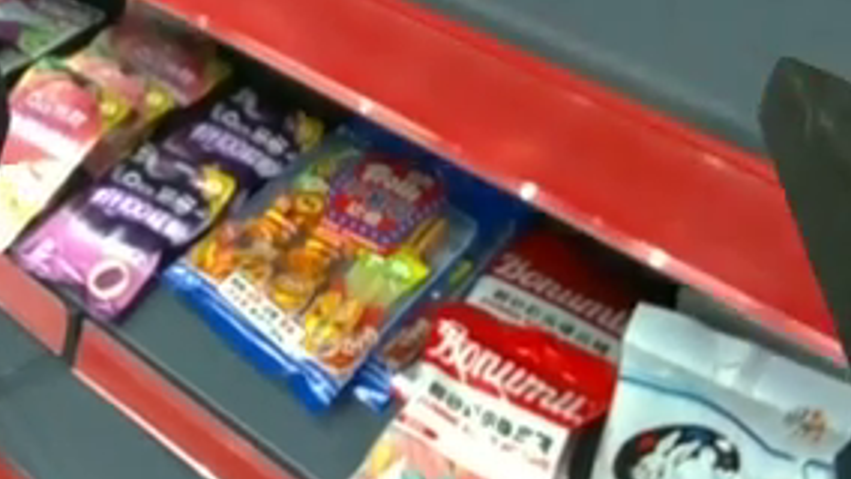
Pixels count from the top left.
How far back from the lens is the red label at <501, 357> (centimetres)? Roughly is fine. Format: JSON
=> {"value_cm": 65}
Estimate the actual length of the red label at <501, 357>. Give it in centimetres. Roughly is fine. Format: JSON
=> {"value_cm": 12}
